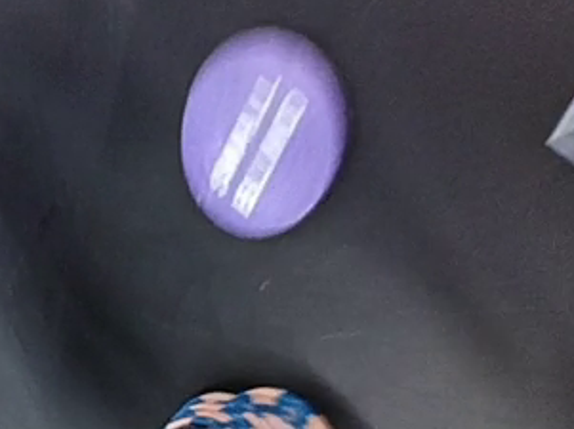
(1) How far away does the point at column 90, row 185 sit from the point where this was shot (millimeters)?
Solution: Its depth is about 199 millimeters.
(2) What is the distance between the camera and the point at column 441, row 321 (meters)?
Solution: Around 0.138 meters.
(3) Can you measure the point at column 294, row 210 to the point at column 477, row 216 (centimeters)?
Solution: My estimate is 4.4 centimeters.
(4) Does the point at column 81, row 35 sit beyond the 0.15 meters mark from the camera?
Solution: Yep
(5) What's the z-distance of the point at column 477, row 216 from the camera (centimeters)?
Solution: 13.2 centimeters.
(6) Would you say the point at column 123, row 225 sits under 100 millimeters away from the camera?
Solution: Nope
